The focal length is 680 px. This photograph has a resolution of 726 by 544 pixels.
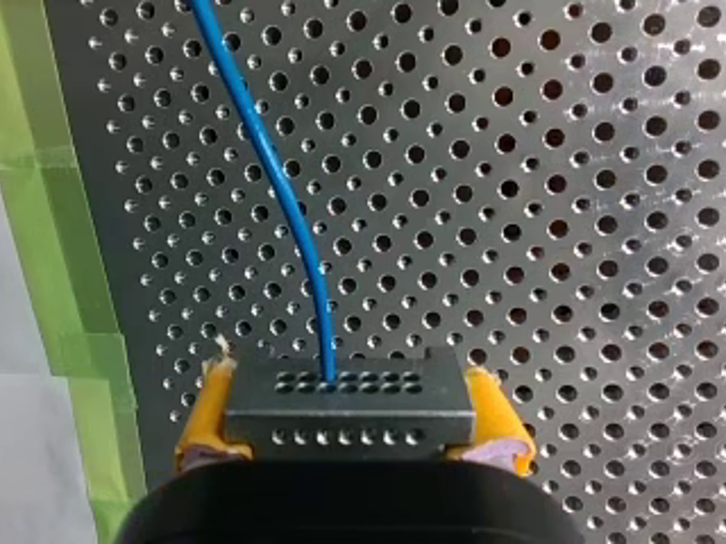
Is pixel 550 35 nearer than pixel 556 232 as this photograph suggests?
Yes

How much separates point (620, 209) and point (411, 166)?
0.093m

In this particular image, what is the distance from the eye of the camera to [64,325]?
38.1cm

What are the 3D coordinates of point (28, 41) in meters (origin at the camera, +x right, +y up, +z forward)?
(-0.167, 0.115, 0.340)

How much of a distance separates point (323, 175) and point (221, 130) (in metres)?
0.055

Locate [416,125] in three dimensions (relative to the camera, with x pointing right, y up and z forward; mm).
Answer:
(24, 66, 312)

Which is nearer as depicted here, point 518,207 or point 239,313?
point 518,207

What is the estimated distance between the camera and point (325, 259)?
0.337 metres

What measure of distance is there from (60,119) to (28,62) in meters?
0.031

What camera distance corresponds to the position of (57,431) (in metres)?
0.404

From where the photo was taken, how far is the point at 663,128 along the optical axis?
29.2 centimetres

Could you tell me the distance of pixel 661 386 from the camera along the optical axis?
0.326 meters

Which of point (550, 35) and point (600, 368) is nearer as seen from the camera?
point (550, 35)

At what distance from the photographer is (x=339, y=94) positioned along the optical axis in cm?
31.5

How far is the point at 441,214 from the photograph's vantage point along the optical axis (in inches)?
12.74

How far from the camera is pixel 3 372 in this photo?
15.76 inches
